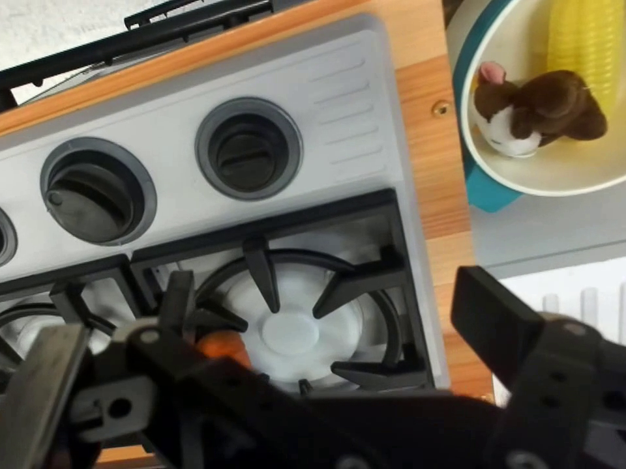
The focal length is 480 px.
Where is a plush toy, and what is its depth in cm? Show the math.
Location: (540, 111)
Edge pixels: (535, 151), (544, 73)
Apparent span = √((544 - 535)² + (151 - 73)²) = 79 px
Actual span ≈ 4.0 cm
Distance from the camera = focal length · actual span / apparent span = 480 · 4.0 / 79 = 24.3 cm
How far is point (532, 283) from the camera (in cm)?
25.6
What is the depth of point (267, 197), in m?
0.226
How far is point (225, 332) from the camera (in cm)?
25.3
